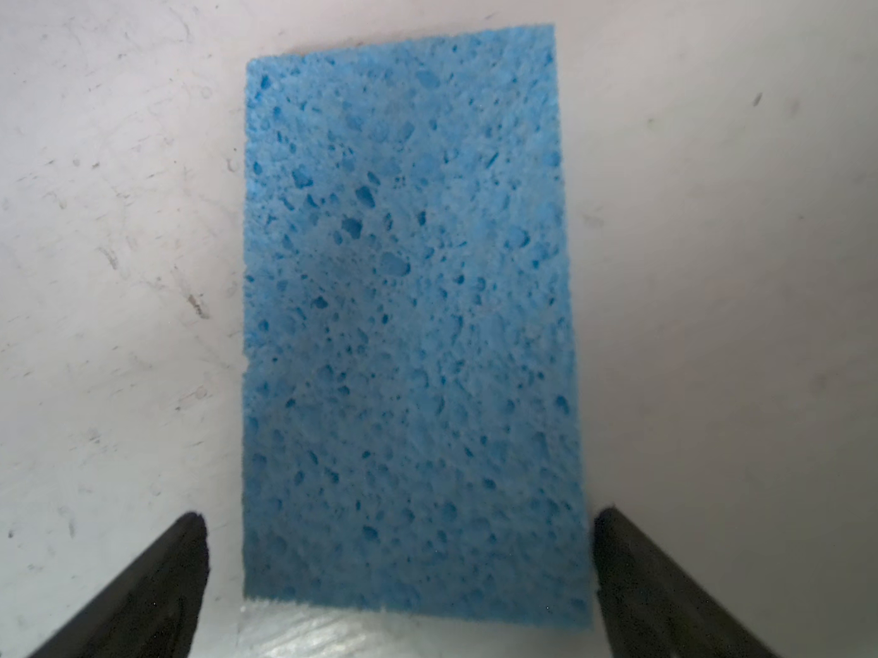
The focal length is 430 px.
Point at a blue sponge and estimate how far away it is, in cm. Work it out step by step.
Pixel: (416, 464)
Opposite edges: (245, 344), (571, 326)
Size in the image = √((571 − 245)² + (344 − 326)²) = 326 px
True size ≈ 7.3 cm
Depth = focal length × true size / size in the image = 430 × 7.3 / 326 = 9.6 cm
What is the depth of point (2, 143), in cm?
13.1
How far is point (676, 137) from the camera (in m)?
0.102
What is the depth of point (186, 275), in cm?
11.8
